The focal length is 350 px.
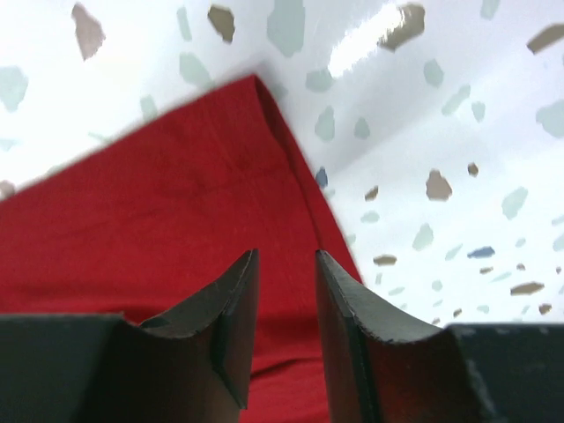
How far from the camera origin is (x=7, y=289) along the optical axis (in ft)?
0.681

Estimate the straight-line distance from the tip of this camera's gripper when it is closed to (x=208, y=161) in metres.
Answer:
0.056

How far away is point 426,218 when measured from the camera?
187 mm

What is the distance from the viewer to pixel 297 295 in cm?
22.2

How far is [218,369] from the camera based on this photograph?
67 millimetres

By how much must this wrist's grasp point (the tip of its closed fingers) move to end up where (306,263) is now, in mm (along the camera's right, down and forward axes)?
(11, 9, 54)

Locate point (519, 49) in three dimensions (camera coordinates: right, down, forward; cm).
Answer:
(9.0, -6.5, 13.3)

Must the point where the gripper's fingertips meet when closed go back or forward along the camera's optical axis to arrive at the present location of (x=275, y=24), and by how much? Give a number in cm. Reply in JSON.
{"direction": "back", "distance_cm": 2.4}

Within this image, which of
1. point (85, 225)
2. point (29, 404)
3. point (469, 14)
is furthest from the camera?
point (85, 225)

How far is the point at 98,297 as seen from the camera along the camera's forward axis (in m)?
0.216

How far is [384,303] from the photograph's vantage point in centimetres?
8.9

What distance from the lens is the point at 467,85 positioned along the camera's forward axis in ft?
0.465

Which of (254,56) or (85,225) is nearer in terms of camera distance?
(254,56)

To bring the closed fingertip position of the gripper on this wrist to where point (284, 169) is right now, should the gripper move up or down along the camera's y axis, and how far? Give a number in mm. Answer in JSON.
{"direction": "up", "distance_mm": 40}

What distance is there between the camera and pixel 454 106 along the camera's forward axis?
0.483 ft

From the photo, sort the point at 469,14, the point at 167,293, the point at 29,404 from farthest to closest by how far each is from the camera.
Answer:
1. the point at 167,293
2. the point at 469,14
3. the point at 29,404

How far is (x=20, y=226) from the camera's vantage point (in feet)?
0.582

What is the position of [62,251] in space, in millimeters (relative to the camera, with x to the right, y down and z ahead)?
(-125, 19, 190)

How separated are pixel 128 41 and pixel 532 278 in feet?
0.854

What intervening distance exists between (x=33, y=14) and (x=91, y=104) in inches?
1.32

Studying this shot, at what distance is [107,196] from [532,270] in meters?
0.252

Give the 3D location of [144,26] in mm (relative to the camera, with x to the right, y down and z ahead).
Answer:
(-52, -69, 125)

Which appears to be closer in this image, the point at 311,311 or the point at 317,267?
the point at 317,267

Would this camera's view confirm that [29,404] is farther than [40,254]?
No

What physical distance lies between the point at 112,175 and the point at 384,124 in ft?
0.416

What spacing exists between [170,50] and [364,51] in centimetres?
7.4

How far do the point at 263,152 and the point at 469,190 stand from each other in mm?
107
